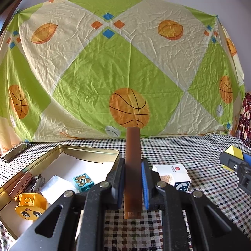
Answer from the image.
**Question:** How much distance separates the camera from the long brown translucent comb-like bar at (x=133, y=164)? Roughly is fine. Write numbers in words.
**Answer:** Eleven centimetres

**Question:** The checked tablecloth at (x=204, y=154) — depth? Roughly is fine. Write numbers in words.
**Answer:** Thirty-four centimetres

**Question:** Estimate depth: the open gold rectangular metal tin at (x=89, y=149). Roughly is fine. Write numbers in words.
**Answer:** Thirty-one centimetres

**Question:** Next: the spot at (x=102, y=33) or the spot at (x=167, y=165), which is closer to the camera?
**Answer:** The spot at (x=167, y=165)

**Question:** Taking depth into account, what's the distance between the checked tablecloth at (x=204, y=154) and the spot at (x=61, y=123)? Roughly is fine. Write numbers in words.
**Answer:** Fifty-six centimetres

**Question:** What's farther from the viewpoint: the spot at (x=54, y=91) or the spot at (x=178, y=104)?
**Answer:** The spot at (x=178, y=104)

